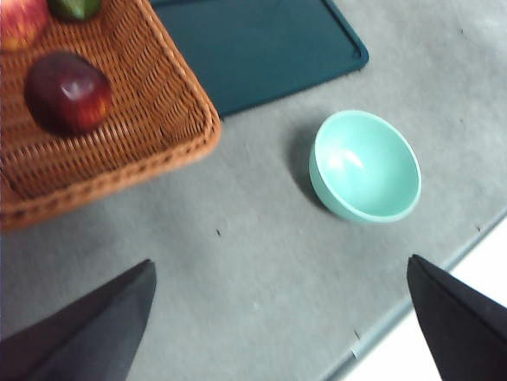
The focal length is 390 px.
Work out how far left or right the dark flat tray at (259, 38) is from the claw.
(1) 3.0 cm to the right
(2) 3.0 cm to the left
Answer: (2)
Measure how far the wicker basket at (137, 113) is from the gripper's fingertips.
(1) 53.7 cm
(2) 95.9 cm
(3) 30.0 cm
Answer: (3)
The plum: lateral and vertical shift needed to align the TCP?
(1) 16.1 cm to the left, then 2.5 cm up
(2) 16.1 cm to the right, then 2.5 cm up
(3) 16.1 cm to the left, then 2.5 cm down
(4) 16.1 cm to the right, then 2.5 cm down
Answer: (1)
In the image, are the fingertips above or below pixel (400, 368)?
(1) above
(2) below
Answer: (1)
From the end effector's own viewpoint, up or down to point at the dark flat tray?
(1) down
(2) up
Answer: (2)
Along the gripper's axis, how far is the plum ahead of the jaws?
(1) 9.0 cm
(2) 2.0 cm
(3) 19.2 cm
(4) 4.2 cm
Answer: (3)
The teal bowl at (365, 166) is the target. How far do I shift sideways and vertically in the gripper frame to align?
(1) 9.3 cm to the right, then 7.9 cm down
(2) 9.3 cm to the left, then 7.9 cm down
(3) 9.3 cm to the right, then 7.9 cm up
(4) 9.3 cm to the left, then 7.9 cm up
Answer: (1)
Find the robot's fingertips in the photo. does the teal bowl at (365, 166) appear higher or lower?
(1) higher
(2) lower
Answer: (1)
